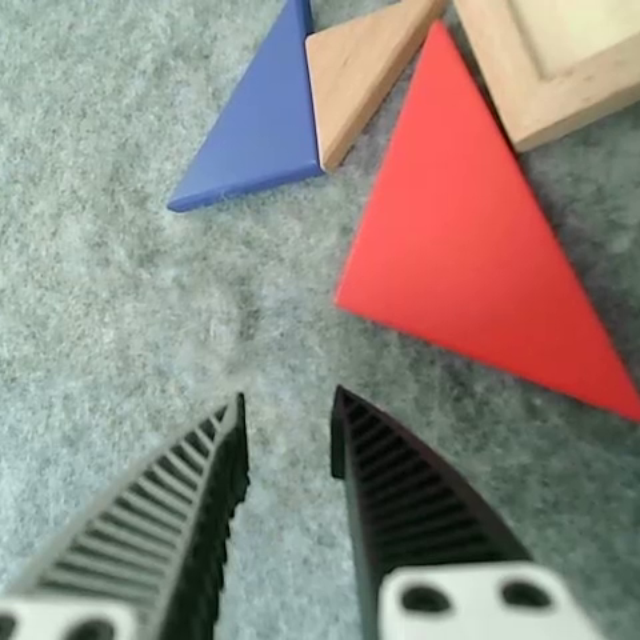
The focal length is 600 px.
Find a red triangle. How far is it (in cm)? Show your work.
Pixel: (456, 263)
Edge pixels: (362, 315), (544, 219)
Apparent span = √((544 − 362)² + (315 − 219)²) = 206 px
Real span ≈ 3.8 cm
Depth = focal length × real span ÷ apparent span = 600 × 3.8 ÷ 206 = 11.1 cm
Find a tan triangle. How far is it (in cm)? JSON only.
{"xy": [359, 56], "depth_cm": 12.8}
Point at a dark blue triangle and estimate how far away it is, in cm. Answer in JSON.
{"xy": [259, 147], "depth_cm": 13.5}
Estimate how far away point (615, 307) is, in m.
0.11
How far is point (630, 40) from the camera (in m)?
0.11
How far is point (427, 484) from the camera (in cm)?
9.1
